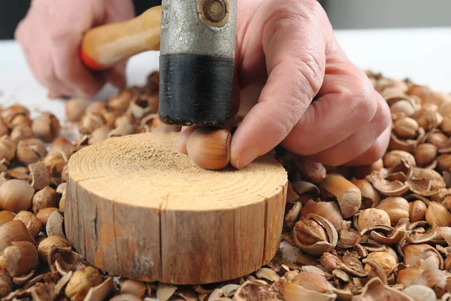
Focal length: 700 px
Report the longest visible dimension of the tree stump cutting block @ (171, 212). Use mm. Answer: 96
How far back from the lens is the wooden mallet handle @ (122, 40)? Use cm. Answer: 41.9
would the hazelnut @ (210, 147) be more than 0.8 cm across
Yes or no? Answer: Yes.
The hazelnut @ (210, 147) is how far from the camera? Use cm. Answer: 32.8
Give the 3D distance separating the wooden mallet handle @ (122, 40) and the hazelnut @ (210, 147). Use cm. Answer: 12.4
